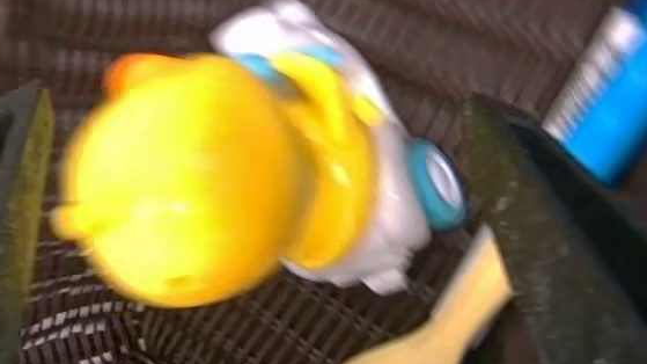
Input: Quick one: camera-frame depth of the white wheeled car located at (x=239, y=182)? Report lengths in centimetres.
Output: 16.0 centimetres.
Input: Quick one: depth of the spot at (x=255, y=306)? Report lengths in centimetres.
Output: 29.2 centimetres.
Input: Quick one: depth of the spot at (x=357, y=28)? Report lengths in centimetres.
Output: 25.9 centimetres.
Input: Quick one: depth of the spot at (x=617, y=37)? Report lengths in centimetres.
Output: 21.1 centimetres.
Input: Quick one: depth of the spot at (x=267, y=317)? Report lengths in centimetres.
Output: 28.9 centimetres.
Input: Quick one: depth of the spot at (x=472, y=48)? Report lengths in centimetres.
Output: 24.1 centimetres.
